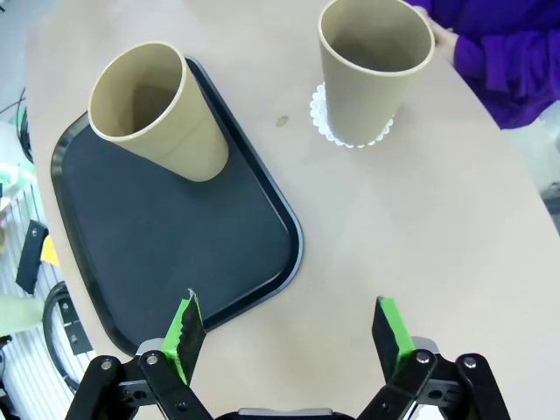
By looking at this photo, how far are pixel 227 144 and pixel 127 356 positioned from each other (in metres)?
0.280

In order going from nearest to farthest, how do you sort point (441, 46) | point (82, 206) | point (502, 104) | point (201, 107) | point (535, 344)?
1. point (201, 107)
2. point (535, 344)
3. point (82, 206)
4. point (441, 46)
5. point (502, 104)

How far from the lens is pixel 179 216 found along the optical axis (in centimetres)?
34.4

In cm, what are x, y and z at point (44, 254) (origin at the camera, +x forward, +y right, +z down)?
(49.7, -47.4, 7.0)

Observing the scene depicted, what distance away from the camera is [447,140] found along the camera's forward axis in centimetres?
33.2

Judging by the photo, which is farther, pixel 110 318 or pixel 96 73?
pixel 96 73

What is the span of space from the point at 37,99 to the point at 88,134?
19.4 centimetres

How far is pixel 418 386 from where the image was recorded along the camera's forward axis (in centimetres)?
7.6

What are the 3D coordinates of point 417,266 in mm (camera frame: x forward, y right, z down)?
(315, 142, 51)

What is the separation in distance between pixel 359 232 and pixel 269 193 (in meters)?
0.103

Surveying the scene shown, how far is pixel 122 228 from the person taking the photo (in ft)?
1.147

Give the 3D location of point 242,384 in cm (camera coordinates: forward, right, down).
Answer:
(31.3, -4.6, 18.1)

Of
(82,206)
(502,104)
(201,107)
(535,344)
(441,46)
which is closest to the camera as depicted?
(201,107)

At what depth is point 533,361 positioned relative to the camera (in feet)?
0.913

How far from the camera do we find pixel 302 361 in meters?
0.311

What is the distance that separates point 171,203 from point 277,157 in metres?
0.132

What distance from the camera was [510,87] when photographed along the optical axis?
372 mm

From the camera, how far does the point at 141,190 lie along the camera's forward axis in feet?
1.162

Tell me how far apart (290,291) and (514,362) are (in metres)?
0.290

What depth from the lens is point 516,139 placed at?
1185 mm

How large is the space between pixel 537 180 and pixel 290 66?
141.1 cm

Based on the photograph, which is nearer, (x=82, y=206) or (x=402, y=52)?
(x=402, y=52)

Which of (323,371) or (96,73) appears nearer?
(323,371)
